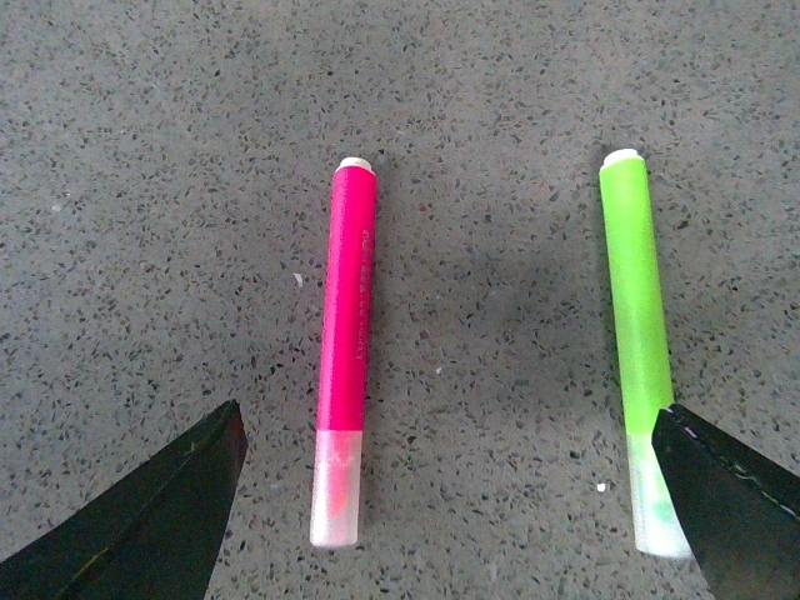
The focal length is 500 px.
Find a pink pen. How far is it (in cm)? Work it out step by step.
Location: (348, 286)
Edges: (332, 546), (356, 158)
Apparent size = sqrt((356 - 332)^2 + (546 - 158)^2) = 389 px
True size: about 13.0 cm
Distance from the camera = focal length * true size / apparent size = 500 * 13.0 / 389 = 16.7 cm
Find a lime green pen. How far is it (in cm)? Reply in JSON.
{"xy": [643, 350], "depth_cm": 15.6}
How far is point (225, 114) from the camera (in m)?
0.206
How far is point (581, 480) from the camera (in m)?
0.158
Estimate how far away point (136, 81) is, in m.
0.215
